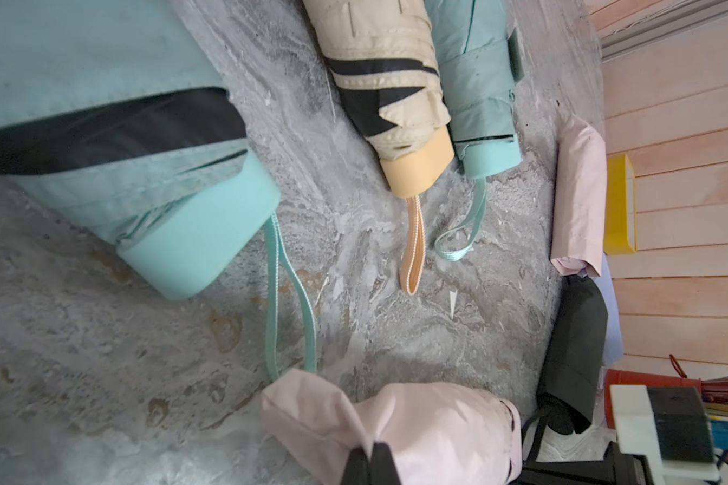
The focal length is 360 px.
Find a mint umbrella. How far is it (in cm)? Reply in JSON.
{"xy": [27, 45], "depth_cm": 7.9}
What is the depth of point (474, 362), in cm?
27.7
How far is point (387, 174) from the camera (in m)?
0.20
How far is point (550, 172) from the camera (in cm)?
42.8
